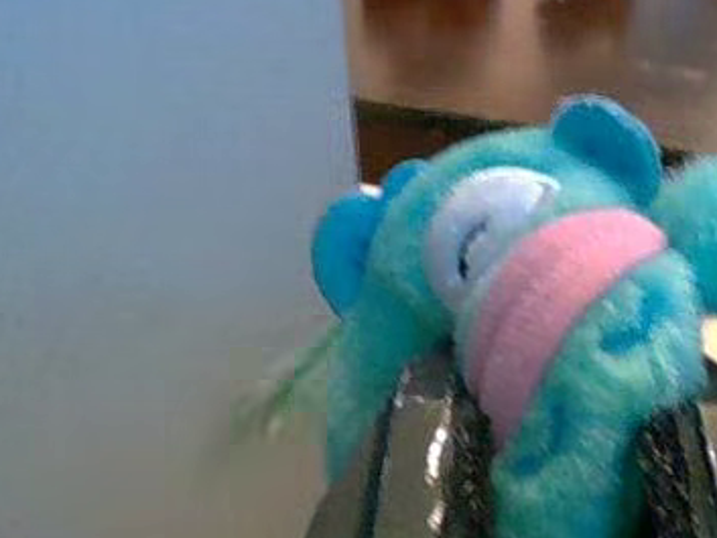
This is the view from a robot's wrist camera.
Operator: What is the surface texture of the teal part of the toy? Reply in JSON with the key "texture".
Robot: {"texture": "fuzzy"}
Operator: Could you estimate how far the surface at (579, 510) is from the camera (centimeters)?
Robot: Maybe 7.9 cm.
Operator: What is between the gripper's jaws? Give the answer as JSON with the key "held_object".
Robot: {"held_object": "plush toy"}
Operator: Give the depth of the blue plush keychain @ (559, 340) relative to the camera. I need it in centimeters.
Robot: That's 8.2 cm.
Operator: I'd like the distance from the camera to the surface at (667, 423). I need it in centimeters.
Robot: Around 7.9 cm.
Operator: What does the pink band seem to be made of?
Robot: Soft fabric
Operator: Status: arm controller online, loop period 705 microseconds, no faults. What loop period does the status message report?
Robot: 705 microseconds
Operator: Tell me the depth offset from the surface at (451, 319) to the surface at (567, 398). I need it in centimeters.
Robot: Close to -2.3 cm.
